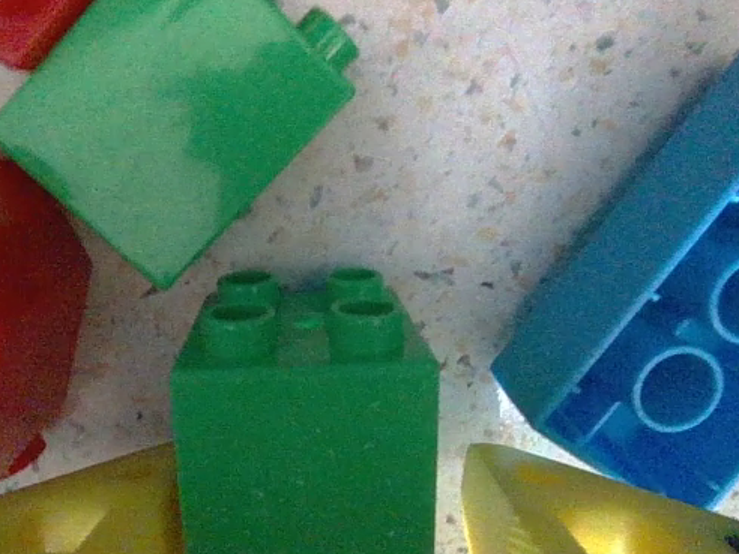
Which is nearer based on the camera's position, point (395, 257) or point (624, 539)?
point (624, 539)

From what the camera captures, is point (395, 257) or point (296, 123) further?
point (395, 257)

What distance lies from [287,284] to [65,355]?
3.7cm

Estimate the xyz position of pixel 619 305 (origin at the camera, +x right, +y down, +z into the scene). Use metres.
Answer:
(0.033, 0.004, 0.081)

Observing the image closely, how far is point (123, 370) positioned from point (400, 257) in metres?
0.051

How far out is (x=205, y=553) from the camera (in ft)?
0.261

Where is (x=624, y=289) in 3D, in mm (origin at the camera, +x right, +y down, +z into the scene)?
(34, 2, 82)

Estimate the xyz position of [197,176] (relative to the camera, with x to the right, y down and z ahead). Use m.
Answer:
(-0.023, -0.013, 0.076)

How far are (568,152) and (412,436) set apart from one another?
0.172 ft

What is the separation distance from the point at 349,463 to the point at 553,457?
5.0 cm

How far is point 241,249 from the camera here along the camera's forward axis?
94mm

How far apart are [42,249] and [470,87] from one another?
0.222 feet

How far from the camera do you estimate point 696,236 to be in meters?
0.078

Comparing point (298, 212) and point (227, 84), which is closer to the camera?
point (227, 84)

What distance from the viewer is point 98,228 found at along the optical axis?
75 mm

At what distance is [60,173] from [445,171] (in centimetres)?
5.7

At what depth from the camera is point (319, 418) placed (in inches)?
3.01

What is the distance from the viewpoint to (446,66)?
3.59 inches

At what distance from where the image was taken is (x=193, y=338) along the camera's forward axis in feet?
0.265

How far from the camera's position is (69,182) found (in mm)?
73

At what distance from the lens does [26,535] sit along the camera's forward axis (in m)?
0.067
